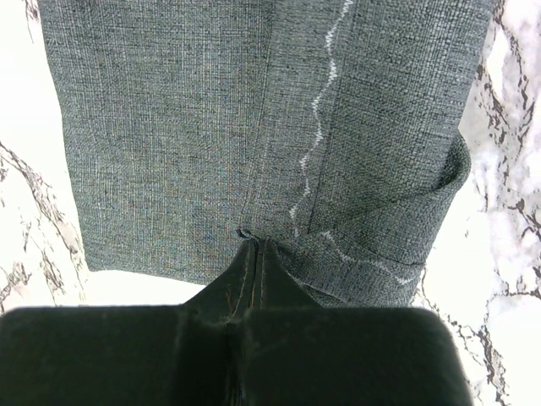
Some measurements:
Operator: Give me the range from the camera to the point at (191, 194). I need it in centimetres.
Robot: 14.6 cm
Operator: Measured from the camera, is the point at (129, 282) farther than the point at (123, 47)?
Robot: Yes
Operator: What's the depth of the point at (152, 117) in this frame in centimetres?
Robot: 13.7 cm
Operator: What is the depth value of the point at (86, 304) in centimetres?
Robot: 20.7 cm
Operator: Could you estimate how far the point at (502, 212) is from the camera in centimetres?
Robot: 13.2 cm
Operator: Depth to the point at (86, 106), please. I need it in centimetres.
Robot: 13.9 cm
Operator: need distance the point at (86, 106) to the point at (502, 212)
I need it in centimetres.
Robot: 17.7 cm
